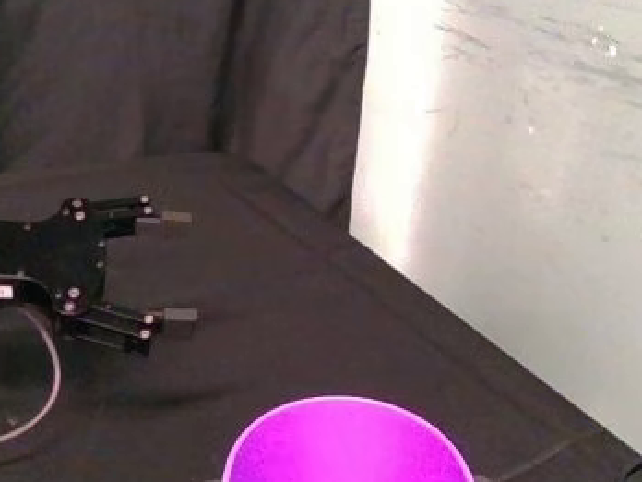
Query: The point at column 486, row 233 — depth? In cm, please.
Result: 98.3 cm
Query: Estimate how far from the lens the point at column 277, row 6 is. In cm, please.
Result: 91.7 cm
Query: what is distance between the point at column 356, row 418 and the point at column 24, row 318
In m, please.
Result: 0.447 m
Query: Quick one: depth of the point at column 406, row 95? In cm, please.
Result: 109.0 cm
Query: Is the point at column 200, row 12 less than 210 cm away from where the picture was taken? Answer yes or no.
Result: Yes
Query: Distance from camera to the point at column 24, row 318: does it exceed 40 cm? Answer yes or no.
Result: Yes
